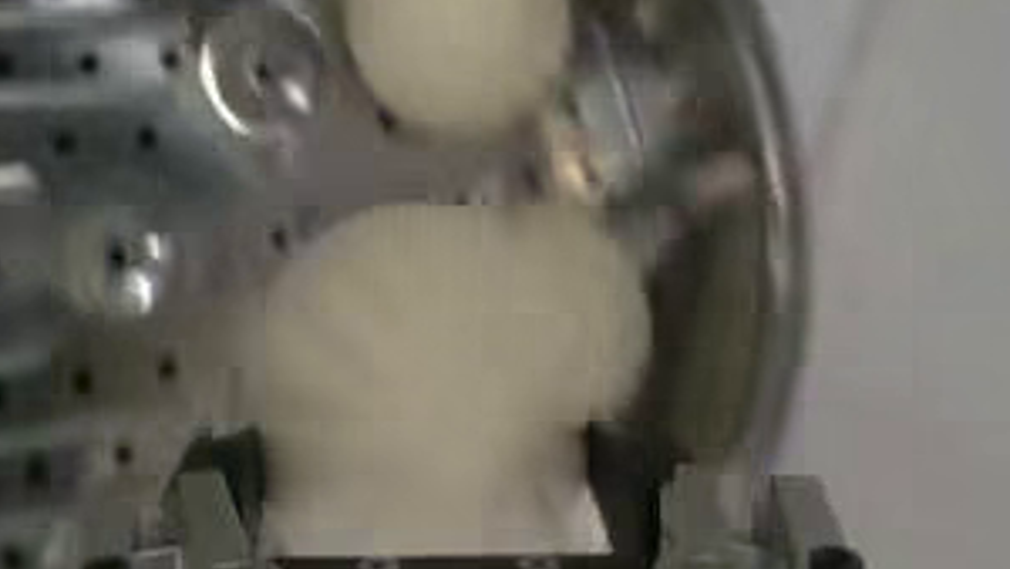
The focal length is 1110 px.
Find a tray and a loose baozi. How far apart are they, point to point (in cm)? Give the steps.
Tray: pixel (21, 196), depth ≈ 31.6 cm
Loose baozi: pixel (459, 15), depth ≈ 33.7 cm
Difference in the image plane ≈ 13.8 cm
Depth difference = 33.7 - 31.6 = 2.1 cm
Straight-line distance = √(difference in the image plane² + depth difference²) = √(13.8² + 2.1²) = 14.0 cm
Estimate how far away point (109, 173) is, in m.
0.328
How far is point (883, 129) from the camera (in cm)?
61.5
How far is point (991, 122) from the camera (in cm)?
55.9
